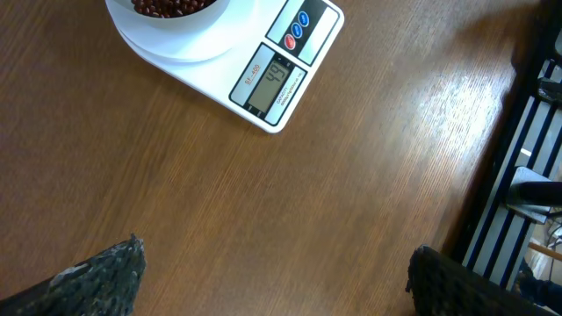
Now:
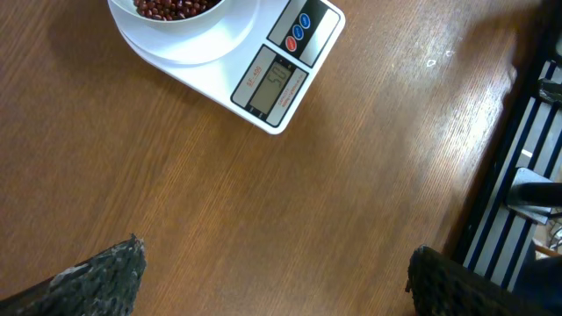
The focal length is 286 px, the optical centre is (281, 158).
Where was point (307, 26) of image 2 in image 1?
[306, 24]
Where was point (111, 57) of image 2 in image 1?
[108, 55]
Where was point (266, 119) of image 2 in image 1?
[265, 118]
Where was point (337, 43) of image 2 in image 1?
[336, 41]
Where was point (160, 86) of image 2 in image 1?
[158, 84]
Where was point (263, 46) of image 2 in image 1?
[262, 44]
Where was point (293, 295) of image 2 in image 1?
[292, 294]
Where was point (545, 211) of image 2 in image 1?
[544, 210]
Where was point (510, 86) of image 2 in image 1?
[509, 85]
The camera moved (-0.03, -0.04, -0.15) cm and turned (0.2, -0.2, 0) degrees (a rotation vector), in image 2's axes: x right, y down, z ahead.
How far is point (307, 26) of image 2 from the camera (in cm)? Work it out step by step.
In image 1: (306, 24)
Lens distortion: small
Without the rotation = (306, 24) rotated by (-0.2, 0.2, 0) degrees = (307, 25)
Disparity in y = 25 - 26 = -1 px, too small to triangulate
Depth ~ 29.6 cm
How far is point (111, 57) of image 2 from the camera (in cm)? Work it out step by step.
In image 1: (108, 55)
Lens distortion: small
Without the rotation = (108, 55) rotated by (-0.2, 0.2, 0) degrees = (110, 56)
Disparity in x = 110 - 111 = -1 px, too small to triangulate
Depth ~ 29.6 cm
